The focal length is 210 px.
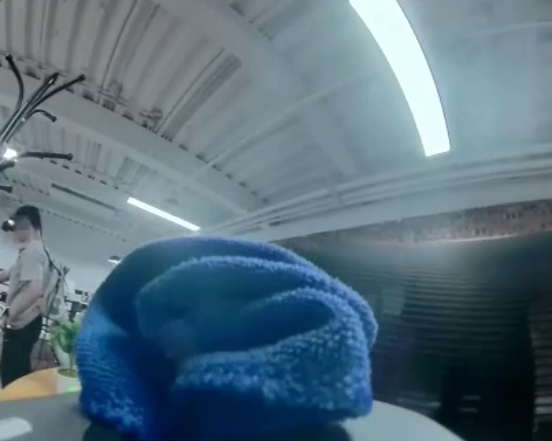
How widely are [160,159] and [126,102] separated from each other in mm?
745

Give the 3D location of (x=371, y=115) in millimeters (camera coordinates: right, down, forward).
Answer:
(895, -965, 1868)

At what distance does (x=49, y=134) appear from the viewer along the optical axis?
182.5cm

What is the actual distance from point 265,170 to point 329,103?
1.197m

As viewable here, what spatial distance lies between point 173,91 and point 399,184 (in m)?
2.294

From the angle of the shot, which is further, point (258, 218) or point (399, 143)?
point (258, 218)

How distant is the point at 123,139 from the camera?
1866 millimetres

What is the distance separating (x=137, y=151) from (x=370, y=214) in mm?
2723

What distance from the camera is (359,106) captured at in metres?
1.806

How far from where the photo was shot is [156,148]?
84.98 inches

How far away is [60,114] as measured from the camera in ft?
4.405

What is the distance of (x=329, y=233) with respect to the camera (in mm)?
2717

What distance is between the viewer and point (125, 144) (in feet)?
6.147

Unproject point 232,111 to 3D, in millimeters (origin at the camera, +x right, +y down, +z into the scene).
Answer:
(-385, -1091, 1976)

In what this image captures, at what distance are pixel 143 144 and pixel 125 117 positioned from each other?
393mm

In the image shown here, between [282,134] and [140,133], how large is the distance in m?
1.586

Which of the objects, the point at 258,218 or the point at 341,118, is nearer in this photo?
the point at 341,118

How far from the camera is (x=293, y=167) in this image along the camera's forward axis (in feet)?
8.797

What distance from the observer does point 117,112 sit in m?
1.824

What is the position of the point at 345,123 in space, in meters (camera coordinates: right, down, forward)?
(0.685, -0.926, 2.000)

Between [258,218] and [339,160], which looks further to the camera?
[258,218]
